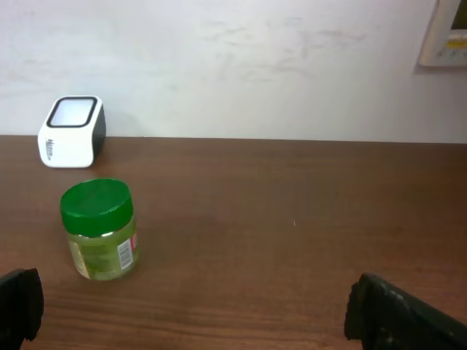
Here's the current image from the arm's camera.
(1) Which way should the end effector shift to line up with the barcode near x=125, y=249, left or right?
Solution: left
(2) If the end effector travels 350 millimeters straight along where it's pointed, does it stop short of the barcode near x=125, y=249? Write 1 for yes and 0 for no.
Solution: 0
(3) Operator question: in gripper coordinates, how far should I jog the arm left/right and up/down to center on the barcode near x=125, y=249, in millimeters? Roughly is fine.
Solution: 64 millimeters to the left and 121 millimeters down
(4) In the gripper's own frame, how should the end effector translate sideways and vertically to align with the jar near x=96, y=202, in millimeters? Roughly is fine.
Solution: 86 millimeters to the left and 73 millimeters down
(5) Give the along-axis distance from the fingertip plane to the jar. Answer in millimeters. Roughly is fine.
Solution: 180 millimeters
